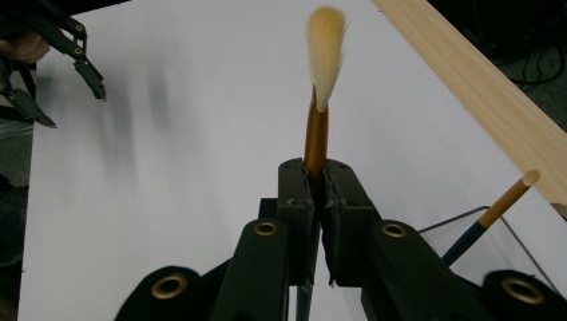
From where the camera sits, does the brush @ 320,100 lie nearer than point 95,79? Yes.
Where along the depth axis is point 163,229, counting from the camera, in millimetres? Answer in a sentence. The estimated depth of point 163,229 from the camera is 289mm.
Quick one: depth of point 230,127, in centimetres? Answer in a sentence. The range from the camera to point 230,127 is 34cm.
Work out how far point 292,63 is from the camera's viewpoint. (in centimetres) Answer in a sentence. From the lens, point 292,63 is about 39cm away.
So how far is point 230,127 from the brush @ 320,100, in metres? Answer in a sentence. A straight line from point 230,127 to the brush @ 320,100 would be 0.26m long.
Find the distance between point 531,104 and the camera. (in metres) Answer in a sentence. Seen from the camera, point 531,104 lies at a depth of 0.36m.
